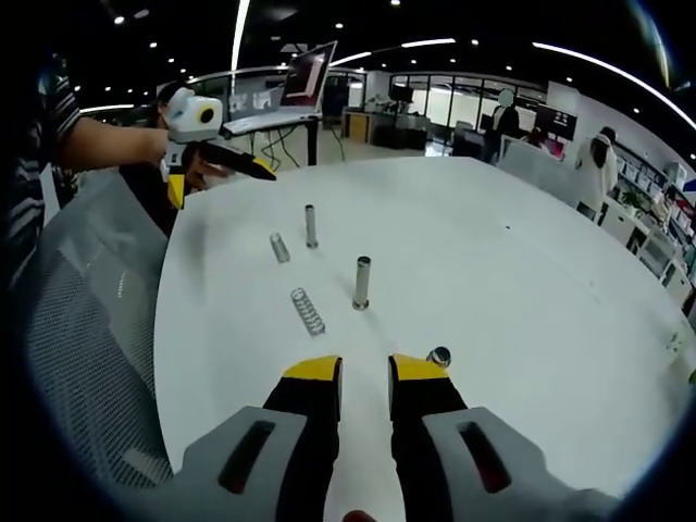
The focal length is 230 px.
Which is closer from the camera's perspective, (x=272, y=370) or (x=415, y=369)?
(x=415, y=369)

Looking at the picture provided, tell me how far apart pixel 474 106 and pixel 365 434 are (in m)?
6.045

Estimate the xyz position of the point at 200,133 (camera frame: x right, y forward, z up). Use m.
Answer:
(-0.205, 0.217, 0.164)

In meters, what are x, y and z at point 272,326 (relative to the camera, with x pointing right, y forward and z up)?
(-0.081, 0.203, -0.065)

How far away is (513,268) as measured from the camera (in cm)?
29.2

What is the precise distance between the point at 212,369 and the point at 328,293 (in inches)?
5.65

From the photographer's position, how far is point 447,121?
4.595m

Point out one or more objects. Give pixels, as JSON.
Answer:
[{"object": "mesh chair", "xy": [88, 360]}]

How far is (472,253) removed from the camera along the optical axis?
31.4cm

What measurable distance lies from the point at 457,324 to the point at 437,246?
14.2 cm

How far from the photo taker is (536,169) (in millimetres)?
790

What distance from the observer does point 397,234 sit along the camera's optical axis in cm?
34.5

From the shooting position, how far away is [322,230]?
34.6 centimetres

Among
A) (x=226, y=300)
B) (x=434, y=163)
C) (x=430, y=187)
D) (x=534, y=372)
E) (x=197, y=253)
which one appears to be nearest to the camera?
(x=534, y=372)

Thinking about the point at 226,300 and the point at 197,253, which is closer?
the point at 226,300

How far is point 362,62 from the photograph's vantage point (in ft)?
14.730

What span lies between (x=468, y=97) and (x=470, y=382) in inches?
239.86

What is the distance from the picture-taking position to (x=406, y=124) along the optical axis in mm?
4469
